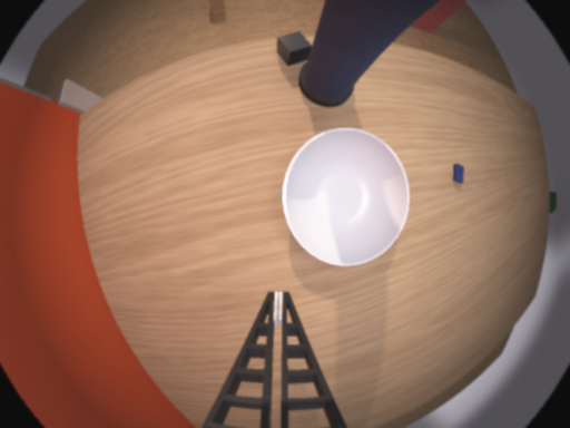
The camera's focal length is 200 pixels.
Please tell me the depth of pixel <184, 242> as seen from the camera. Answer: Approximately 283 millimetres
Distance of the bowl at <345, 196> from the lens? Answer: Approximately 289 millimetres
For this image, is the camera closer to the cube at <293, 48> or not, when compared with pixel <485, 122>? Return a boolean. Answer: True
How distant is pixel <200, 371> from the block at <458, 173>? Answer: Approximately 675 millimetres
Tell me how far into the scene the block at <458, 173> sits, measured from the camera. Answer: Approximately 290 millimetres
Find the depth of pixel <399, 338>. Answer: Approximately 328 millimetres
